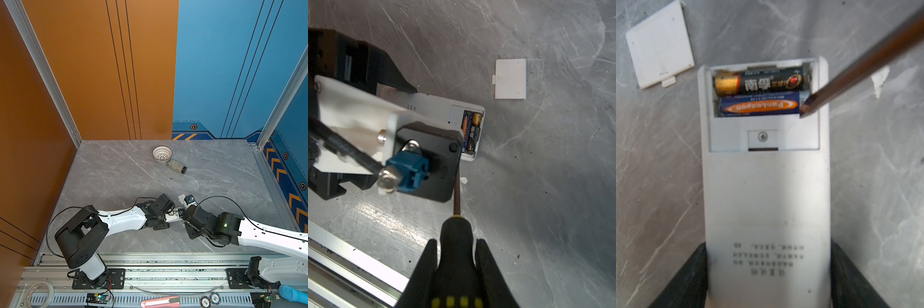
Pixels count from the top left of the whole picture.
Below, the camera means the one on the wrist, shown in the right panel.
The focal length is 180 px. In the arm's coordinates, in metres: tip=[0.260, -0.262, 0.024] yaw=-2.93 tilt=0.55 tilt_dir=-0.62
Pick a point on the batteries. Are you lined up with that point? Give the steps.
Batteries: at (759, 97)
Where the gripper would land: (767, 255)
Error right in the picture ≈ -0.003 m
Error up in the picture ≈ 0.073 m
Picture right, in the arm's axes = (cos(yaw), sin(yaw)) = (cos(-2.93), sin(-2.93)) = (-0.978, -0.210)
Picture up, in the arm's axes = (-sin(yaw), cos(yaw)) = (0.210, -0.978)
Move = error right × picture right + error up × picture up = -0.003 × (-0.978, -0.210) + 0.073 × (0.210, -0.978) = (0.018, -0.071) m
New position = tip + move = (0.260, -0.262) + (0.018, -0.071) = (0.278, -0.333) m
Length of the move = √(0.018² + (-0.071)²) = 0.073 m
Lined up (within 0.02 m)? 0.073 ≥ 0.02, so no
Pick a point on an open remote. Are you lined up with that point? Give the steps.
Open remote: at (765, 201)
Where the gripper would land: (767, 255)
Error right in the picture ≈ 0.003 m
Error up in the picture ≈ 0.029 m
Picture right, in the arm's axes = (cos(yaw), sin(yaw)) = (cos(-2.93), sin(-2.93)) = (-0.978, -0.210)
Picture up, in the arm's axes = (-sin(yaw), cos(yaw)) = (0.210, -0.978)
Move = error right × picture right + error up × picture up = 0.003 × (-0.978, -0.210) + 0.029 × (0.210, -0.978) = (0.003, -0.029) m
New position = tip + move = (0.260, -0.262) + (0.003, -0.029) = (0.263, -0.291) m
Length of the move = √(0.003² + (-0.029)²) = 0.029 m
Lined up (within 0.02 m)? 0.029 ≥ 0.02, so no
